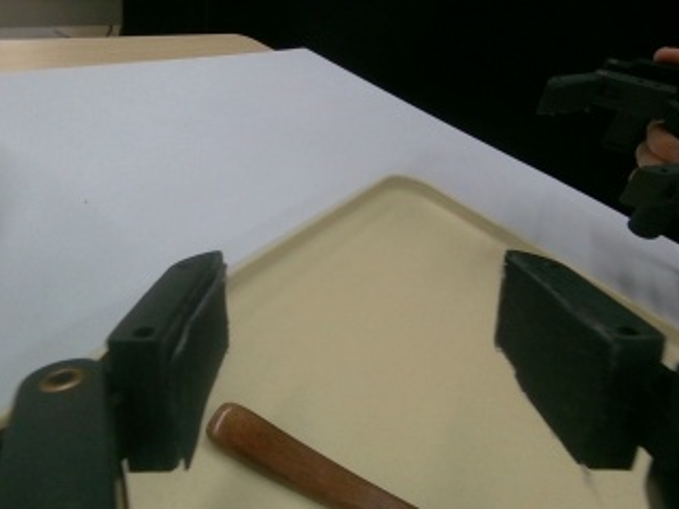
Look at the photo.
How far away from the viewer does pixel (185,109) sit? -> Measured from the camera, pixel (185,109) is 35.2 cm away.
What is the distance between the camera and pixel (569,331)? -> The camera's distance to pixel (569,331) comes out to 7.8 cm.
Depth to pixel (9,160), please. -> The z-distance from the camera to pixel (9,160) is 23.6 cm.
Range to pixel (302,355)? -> Pixel (302,355) has a depth from the camera of 20.3 cm.
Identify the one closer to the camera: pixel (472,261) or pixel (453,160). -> Of pixel (472,261) and pixel (453,160), the lower depth value goes to pixel (472,261).
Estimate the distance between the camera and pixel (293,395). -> From the lens, pixel (293,395) is about 18.6 cm away.
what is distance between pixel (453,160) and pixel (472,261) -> Taking depth into account, pixel (453,160) and pixel (472,261) are 17.5 cm apart.
